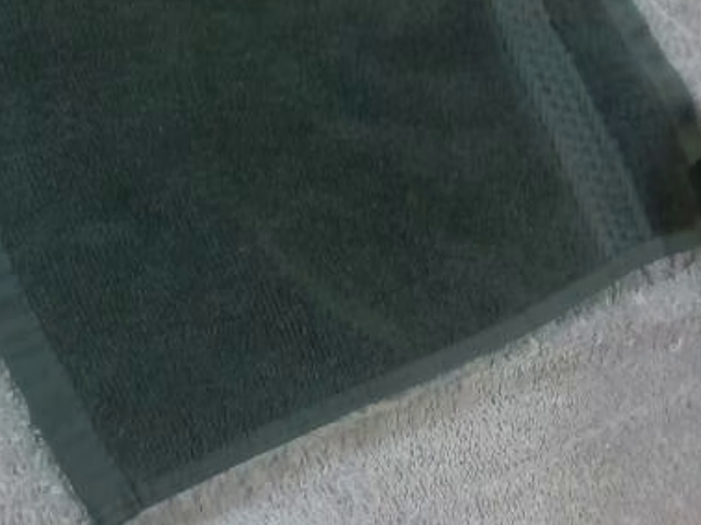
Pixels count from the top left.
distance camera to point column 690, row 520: 14.8 inches
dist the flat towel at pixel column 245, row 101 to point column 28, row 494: 5.0 inches
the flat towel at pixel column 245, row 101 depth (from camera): 13.1 inches
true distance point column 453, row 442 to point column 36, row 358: 5.1 inches
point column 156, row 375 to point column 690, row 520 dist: 7.3 inches
